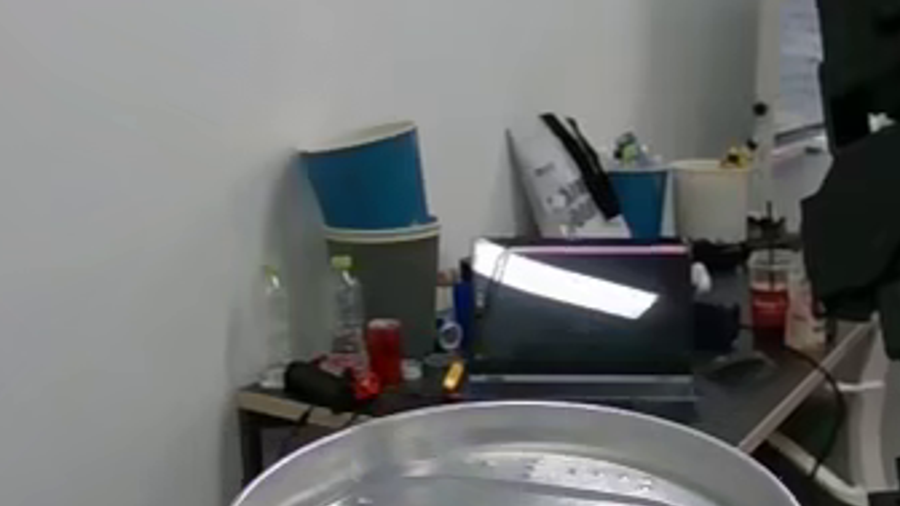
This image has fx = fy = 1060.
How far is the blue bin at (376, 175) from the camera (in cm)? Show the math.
Physical span ≈ 18.3 cm
Edge pixels: (313, 189), (422, 172)
Span in the image = √((422 - 313)² + (189 - 172)²) = 110 px
Depth = focal length × physical span / span in the image = 1060 × 18.3 / 110 = 176.3 cm
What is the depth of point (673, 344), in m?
1.655
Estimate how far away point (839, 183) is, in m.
0.408
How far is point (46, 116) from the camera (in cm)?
133.0
